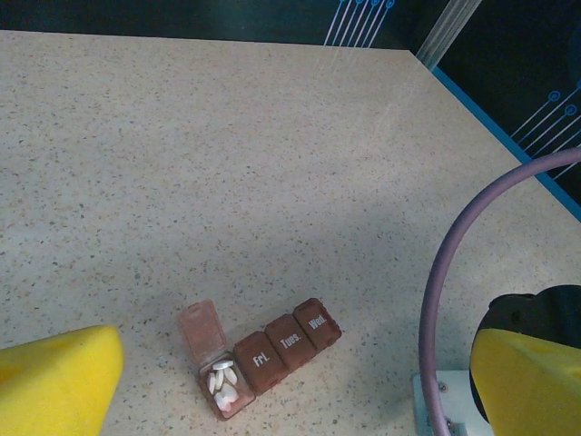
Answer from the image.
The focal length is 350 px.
Hey, if I want the gripper to keep clear of the pill organiser at (267, 354), should it head down or up in the picture? -> Up.
Does the lid at (198, 322) fall outside a 10 cm radius around the gripper's fingertips? -> Yes.
In this photo, is the pill organiser at (267, 354) on the right or the left side of the gripper? -> Left.
